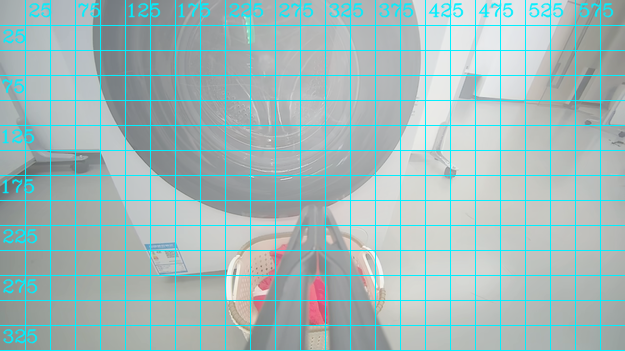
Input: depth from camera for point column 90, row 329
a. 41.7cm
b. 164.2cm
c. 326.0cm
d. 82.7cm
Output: a
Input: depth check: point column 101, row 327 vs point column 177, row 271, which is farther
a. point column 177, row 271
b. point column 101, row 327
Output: a
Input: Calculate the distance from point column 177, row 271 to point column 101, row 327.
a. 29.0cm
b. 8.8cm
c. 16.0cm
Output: c
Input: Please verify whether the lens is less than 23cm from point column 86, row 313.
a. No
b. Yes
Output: a
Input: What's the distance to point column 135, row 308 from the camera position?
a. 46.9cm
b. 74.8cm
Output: a
